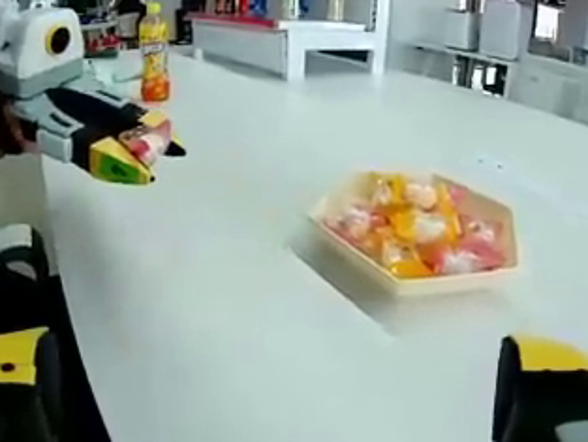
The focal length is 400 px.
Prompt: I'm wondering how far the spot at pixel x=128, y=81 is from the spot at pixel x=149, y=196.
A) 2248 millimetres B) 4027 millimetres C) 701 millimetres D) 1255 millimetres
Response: C

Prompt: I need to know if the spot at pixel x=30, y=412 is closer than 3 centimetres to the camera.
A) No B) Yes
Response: A

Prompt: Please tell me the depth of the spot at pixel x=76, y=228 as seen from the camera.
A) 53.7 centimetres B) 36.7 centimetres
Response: B

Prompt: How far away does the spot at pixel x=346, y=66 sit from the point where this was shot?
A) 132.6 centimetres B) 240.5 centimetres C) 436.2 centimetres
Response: A

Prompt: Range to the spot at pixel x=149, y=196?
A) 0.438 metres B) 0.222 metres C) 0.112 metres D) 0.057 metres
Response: A

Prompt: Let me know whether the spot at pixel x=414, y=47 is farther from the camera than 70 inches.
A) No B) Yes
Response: B

